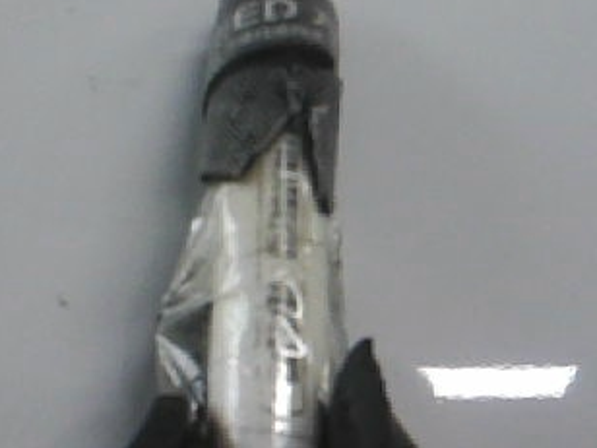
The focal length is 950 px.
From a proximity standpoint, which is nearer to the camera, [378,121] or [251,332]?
[251,332]

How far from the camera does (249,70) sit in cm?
13.7

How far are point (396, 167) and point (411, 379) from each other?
3.6cm

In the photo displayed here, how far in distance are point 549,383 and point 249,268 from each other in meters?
0.063

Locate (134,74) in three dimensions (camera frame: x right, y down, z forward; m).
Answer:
(-0.028, -0.025, 0.161)

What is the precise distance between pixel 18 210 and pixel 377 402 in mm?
73

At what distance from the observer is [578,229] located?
0.165 m

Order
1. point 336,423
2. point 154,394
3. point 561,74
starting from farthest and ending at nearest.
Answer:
point 561,74, point 154,394, point 336,423

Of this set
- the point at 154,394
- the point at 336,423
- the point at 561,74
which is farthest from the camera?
the point at 561,74

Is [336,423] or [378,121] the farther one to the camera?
[378,121]

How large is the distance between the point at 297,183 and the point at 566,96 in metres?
0.064

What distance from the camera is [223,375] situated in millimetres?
117

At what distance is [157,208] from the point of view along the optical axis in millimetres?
157

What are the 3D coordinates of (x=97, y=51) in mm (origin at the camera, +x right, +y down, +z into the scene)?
(-34, -29, 161)

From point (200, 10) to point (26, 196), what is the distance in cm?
4.4

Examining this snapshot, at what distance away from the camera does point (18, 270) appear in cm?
15.2

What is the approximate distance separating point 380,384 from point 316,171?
3.2cm

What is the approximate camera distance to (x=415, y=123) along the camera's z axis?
0.166 meters

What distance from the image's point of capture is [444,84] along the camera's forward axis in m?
0.168

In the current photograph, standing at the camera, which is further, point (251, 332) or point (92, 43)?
point (92, 43)

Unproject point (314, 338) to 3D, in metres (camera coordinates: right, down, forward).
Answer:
(0.002, 0.015, 0.121)

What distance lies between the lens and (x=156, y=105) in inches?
6.33

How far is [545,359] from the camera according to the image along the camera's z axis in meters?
0.159
